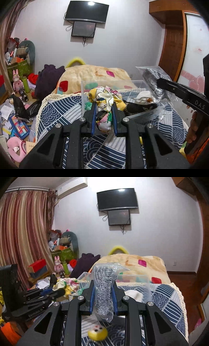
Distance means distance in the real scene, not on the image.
Input: What's the spatial distance between the spot at pixel (121,259) and the spot at pixel (117,231)?
Output: 87 cm
Input: closer to camera: the spot at pixel (136,215) or the spot at pixel (85,314)?
Output: The spot at pixel (85,314)
Input: Can you tell how far the spot at pixel (121,259) is from the camera?
Output: 75 cm
Input: In this picture, how far from the camera is the spot at pixel (37,260)?
Output: 135 cm
Input: Please compare the spot at pixel (60,218) and the spot at pixel (78,309) and say which is nearer to the camera.
Output: The spot at pixel (78,309)
